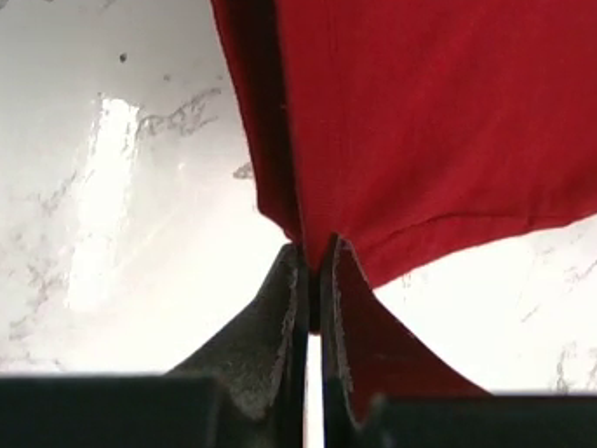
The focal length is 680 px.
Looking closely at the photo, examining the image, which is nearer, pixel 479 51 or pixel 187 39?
pixel 187 39

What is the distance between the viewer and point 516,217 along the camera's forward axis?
0.305 metres

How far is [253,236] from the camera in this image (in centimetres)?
24.9

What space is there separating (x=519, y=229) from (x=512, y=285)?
37 mm

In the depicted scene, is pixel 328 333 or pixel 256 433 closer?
pixel 256 433

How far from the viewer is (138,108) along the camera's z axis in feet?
0.679

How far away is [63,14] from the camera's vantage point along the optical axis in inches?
7.30

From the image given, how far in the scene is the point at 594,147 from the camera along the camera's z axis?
0.303 m

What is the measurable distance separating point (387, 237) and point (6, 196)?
14.0cm

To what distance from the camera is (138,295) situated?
0.236 meters

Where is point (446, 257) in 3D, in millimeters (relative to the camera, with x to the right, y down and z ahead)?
(66, 14, 303)

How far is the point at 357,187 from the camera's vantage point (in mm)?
252

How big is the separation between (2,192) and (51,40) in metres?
0.046

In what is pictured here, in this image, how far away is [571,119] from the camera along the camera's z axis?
0.291 metres

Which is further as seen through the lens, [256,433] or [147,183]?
[147,183]

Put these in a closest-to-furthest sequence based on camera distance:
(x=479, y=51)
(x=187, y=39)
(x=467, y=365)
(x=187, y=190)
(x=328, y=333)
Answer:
(x=328, y=333), (x=187, y=39), (x=187, y=190), (x=479, y=51), (x=467, y=365)

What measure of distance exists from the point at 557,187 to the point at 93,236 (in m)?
0.204

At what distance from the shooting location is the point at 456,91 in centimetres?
25.8

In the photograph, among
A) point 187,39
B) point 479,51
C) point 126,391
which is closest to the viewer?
point 126,391

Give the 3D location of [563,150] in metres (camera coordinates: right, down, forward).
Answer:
(0.118, -0.032, 0.297)

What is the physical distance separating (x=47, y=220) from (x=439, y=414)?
194mm

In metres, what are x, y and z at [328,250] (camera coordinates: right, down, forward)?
(0.006, 0.005, 0.137)

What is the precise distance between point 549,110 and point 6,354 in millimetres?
226
